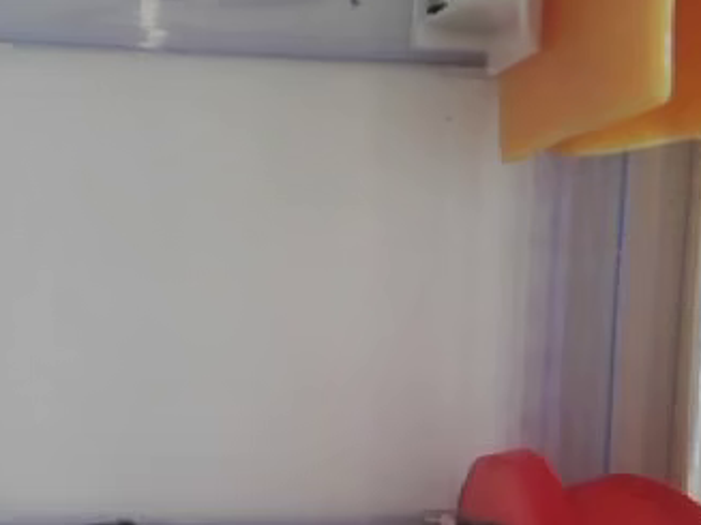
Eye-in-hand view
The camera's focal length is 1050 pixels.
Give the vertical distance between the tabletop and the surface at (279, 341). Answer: It's 0.000 m up.
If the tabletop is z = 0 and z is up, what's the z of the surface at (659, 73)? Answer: Its height is 0.092 m.
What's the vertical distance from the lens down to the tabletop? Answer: It's 0.265 m up.
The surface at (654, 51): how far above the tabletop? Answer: Its height is 0.092 m.
